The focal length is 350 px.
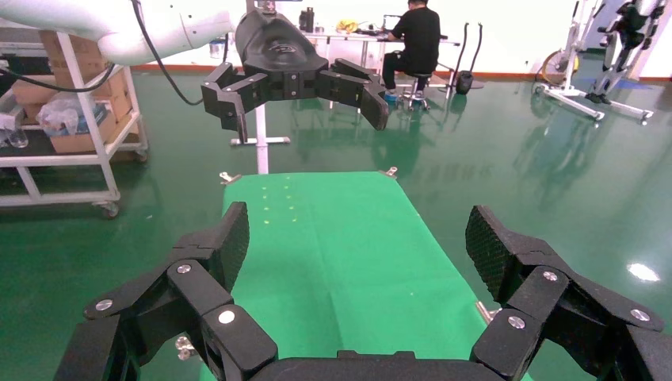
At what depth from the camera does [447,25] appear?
14.955ft

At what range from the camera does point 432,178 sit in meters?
2.692

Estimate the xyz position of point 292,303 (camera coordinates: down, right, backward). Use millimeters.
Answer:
(253, -107, -800)

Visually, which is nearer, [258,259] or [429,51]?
[258,259]

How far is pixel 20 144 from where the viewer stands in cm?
174.3

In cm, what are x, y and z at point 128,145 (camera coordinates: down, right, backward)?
(-34.7, -149.2, -244.4)

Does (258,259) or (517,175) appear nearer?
(258,259)

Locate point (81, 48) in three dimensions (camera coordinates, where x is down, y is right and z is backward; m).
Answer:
(-0.735, -1.293, -1.721)

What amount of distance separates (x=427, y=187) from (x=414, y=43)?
1709 millimetres

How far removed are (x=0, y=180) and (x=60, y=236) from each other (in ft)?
2.008

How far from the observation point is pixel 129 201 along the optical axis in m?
2.112

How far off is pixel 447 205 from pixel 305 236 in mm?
1657

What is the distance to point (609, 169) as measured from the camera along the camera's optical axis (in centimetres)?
289.5

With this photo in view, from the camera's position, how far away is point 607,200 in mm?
2520

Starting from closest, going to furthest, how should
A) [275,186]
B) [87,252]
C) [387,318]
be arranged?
1. [387,318]
2. [275,186]
3. [87,252]

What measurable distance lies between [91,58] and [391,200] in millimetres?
1769

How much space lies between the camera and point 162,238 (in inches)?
72.11

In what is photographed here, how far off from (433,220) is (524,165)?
1235 millimetres

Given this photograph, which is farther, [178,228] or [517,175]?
[517,175]

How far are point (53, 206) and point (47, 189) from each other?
0.123 m

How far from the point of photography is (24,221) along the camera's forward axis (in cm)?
193.3

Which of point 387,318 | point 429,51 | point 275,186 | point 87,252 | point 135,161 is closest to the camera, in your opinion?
point 387,318

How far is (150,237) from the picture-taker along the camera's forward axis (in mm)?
1838
